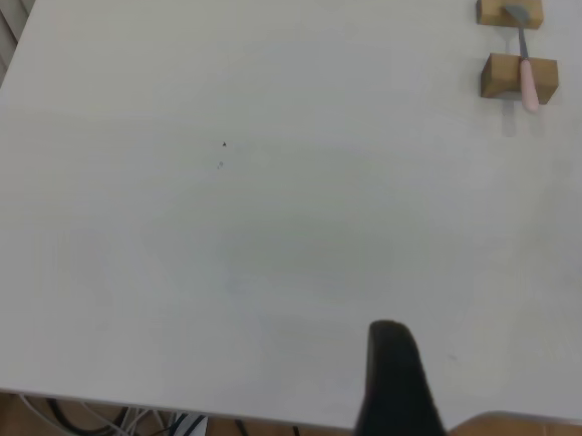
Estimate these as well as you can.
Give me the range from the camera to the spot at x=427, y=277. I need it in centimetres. 49.7
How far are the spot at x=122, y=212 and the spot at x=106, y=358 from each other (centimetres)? 12.4
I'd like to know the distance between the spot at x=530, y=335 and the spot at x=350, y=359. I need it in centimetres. 41.4
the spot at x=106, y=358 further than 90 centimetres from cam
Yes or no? no
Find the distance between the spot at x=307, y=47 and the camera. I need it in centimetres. 60.6
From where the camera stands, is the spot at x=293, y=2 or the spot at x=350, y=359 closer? spot at x=350, y=359
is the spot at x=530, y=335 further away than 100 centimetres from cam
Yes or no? no
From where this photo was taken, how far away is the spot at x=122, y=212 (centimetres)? 51.9
